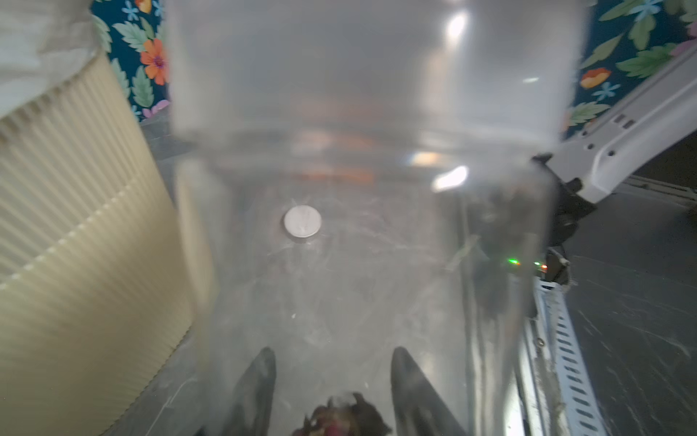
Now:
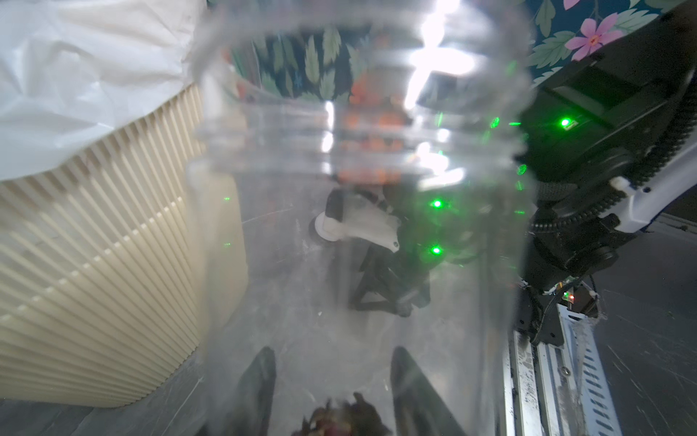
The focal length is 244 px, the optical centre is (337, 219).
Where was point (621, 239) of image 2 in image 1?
[584, 208]
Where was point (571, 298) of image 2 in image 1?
[543, 267]
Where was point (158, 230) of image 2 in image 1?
[75, 256]
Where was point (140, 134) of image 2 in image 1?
[12, 148]
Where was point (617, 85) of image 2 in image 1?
moved
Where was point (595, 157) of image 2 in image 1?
moved
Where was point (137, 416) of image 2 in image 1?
out of view
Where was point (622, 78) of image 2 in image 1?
moved
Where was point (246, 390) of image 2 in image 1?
on the gripper
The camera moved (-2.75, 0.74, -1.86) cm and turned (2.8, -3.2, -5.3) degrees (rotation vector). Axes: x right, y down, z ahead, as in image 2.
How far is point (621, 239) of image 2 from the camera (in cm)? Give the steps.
Match in image 1: (584, 208)
Lens distortion: small
Corrected for the turn = (584, 208) rotated by (-2.8, 3.2, 5.3) degrees = (613, 245)
Shift in x = 613 − 621 = -8 px, too small to triangulate
Depth ≈ 25.3 cm
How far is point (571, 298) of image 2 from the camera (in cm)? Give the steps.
Match in image 1: (543, 267)
Lens distortion: small
Corrected for the turn = (543, 267) rotated by (-2.8, 3.2, 5.3) degrees = (564, 303)
Shift in x = 564 − 571 = -7 px, too small to triangulate
Depth ≈ 39.0 cm
